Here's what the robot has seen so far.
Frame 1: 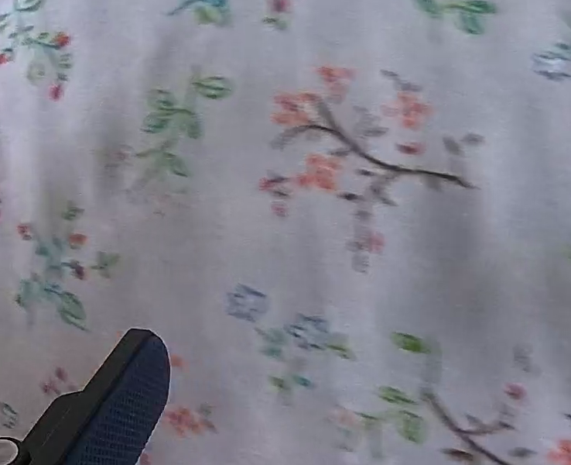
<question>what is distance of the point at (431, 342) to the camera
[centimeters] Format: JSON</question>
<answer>{"result_cm": 13}</answer>
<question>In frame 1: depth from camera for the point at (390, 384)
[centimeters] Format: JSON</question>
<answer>{"result_cm": 14}</answer>
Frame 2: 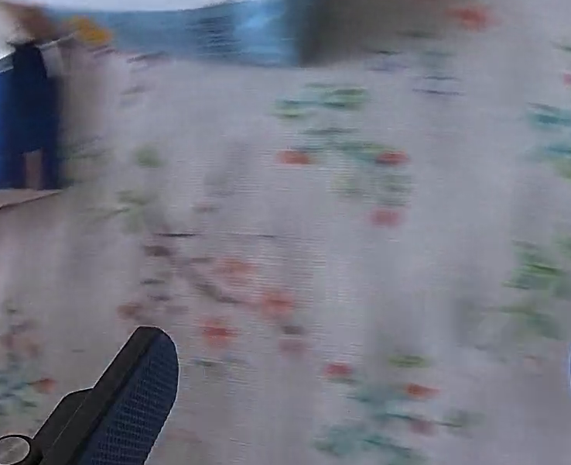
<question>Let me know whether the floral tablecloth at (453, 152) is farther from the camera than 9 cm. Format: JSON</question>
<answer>{"result": true}</answer>
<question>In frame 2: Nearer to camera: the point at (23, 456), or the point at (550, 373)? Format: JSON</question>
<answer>{"result": "point at (23, 456)"}</answer>
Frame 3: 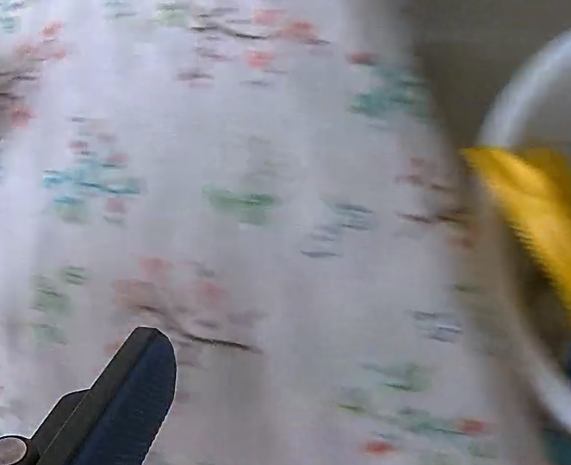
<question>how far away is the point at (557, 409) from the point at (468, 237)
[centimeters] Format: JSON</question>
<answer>{"result_cm": 7}</answer>
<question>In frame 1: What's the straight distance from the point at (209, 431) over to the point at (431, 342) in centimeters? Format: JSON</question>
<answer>{"result_cm": 7}</answer>
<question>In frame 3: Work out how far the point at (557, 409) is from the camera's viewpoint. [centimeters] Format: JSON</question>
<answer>{"result_cm": 15}</answer>
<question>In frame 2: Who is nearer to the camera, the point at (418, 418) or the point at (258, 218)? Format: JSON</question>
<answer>{"result": "point at (418, 418)"}</answer>
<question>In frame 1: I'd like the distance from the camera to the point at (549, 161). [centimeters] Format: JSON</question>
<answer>{"result_cm": 13}</answer>
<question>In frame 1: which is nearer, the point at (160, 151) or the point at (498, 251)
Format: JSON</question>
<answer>{"result": "point at (498, 251)"}</answer>
